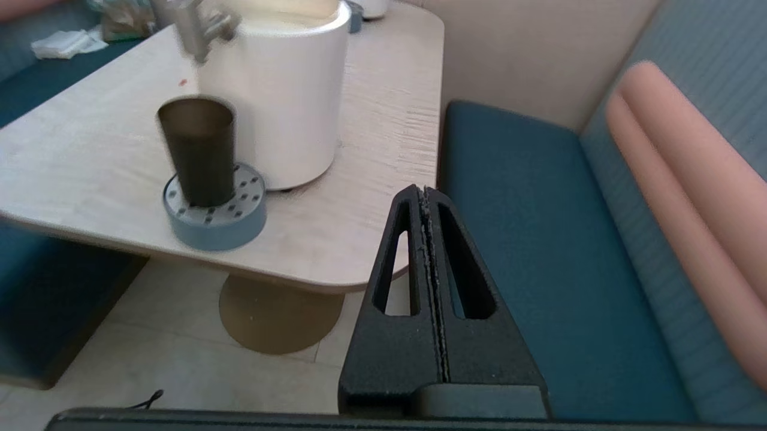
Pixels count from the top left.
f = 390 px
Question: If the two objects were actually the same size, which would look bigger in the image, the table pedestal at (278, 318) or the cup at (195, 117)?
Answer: the cup

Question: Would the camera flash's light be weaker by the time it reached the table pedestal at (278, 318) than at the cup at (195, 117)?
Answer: yes

